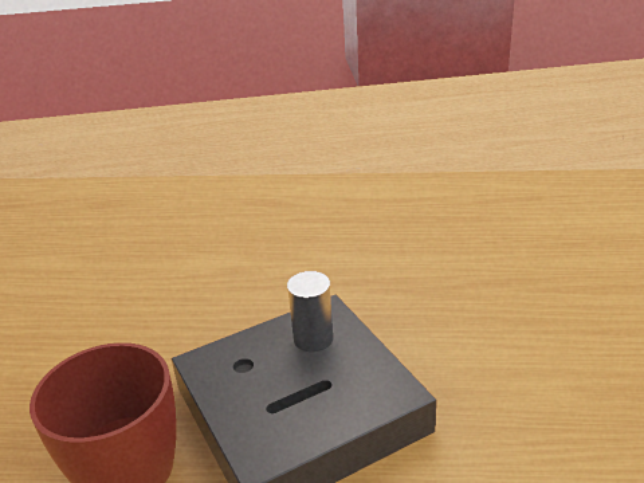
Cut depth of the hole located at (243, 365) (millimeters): 3
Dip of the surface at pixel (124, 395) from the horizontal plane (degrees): 81
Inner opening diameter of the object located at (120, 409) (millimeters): 42
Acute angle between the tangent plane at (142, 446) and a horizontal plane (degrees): 86
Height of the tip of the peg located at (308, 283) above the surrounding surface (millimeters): 28
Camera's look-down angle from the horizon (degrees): 33
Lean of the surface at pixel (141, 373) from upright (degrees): 5
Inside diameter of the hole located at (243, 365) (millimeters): 8
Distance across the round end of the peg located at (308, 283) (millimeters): 16
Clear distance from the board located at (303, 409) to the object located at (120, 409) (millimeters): 9
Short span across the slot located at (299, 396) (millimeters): 5
